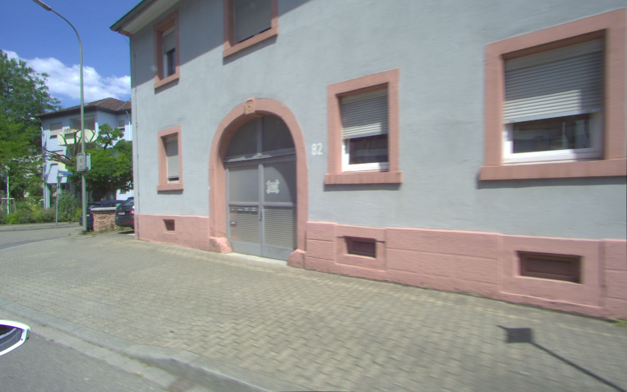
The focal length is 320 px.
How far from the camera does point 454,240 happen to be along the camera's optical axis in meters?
4.45

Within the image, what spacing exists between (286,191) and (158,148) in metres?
5.32

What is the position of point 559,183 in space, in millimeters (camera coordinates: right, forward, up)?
(2895, 3775, 216)

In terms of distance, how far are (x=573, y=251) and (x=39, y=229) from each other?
21.3 meters

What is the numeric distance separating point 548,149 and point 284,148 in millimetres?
4627

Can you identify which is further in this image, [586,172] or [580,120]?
[580,120]

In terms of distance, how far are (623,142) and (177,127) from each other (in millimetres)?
9339

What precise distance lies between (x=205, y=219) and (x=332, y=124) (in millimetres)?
4383

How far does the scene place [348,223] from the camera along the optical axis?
561 centimetres

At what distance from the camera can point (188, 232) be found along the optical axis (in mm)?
8800

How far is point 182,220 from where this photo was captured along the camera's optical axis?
902cm

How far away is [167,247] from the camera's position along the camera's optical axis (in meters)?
8.86

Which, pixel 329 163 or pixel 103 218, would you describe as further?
pixel 103 218

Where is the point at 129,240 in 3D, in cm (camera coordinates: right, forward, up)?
(-616, 1069, -123)

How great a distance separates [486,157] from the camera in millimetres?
4272

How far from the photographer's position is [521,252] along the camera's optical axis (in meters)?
3.96

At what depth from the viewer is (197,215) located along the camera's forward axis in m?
8.63

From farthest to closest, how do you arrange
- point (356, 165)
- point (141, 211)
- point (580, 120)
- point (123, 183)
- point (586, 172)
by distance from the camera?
point (123, 183)
point (141, 211)
point (356, 165)
point (580, 120)
point (586, 172)

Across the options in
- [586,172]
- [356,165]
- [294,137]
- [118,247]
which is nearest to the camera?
[586,172]

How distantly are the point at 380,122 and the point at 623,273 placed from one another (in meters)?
3.57

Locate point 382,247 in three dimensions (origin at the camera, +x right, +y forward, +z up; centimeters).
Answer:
(111, 517, -71)

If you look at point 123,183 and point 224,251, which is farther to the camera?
point 123,183

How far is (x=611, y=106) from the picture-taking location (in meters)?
3.50
